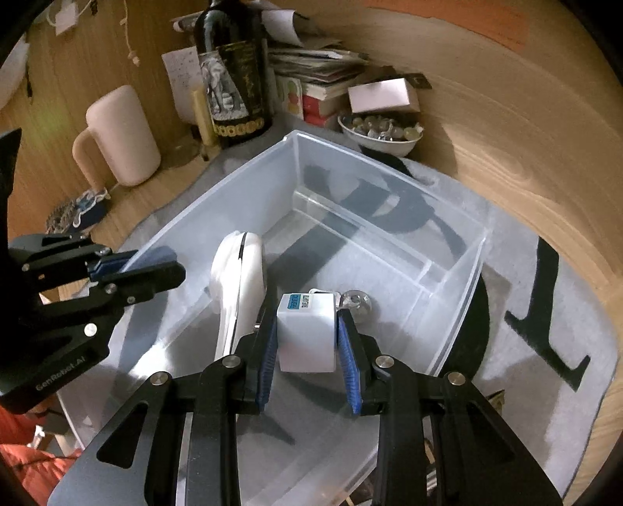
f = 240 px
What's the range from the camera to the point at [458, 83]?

7.5 inches

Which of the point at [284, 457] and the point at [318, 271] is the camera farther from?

The point at [318, 271]

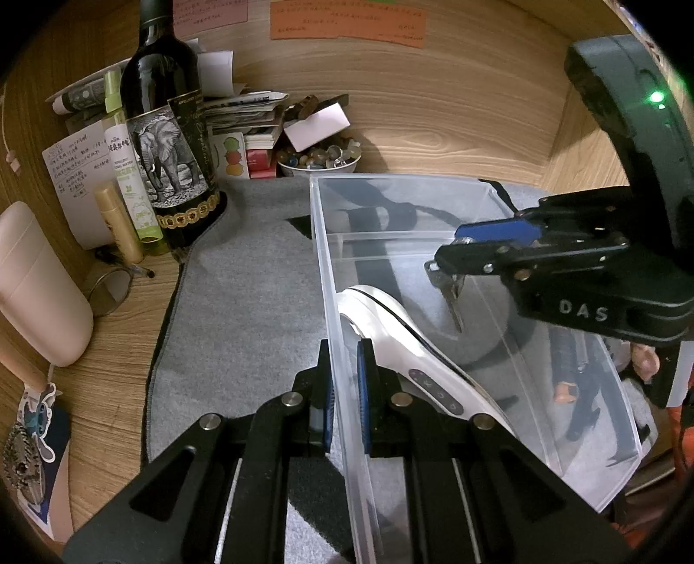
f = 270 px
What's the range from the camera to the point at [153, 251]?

9.6 inches

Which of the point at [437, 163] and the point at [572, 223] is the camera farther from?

The point at [437, 163]

